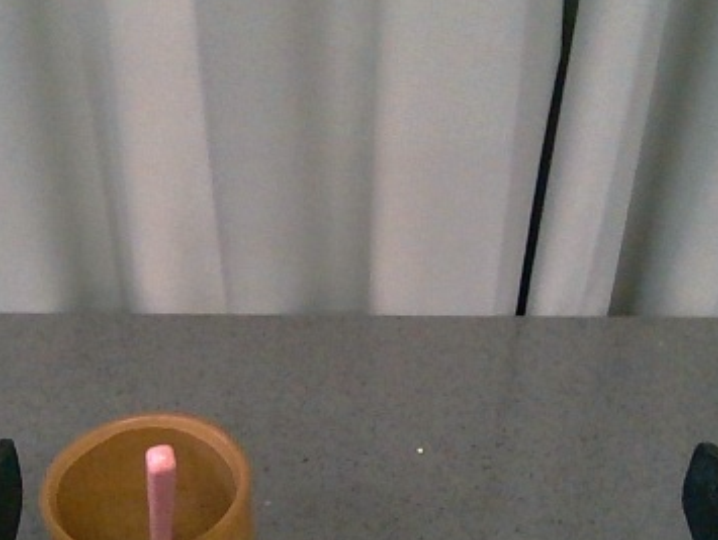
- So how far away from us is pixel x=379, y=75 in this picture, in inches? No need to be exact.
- roughly 22in
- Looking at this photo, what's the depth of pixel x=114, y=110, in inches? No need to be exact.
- roughly 22in
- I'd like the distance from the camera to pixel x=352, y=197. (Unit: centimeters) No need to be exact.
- roughly 64cm
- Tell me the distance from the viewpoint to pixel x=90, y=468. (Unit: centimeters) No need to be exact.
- roughly 33cm
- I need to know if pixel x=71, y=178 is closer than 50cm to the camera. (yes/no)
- no
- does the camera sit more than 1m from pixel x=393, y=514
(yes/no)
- no
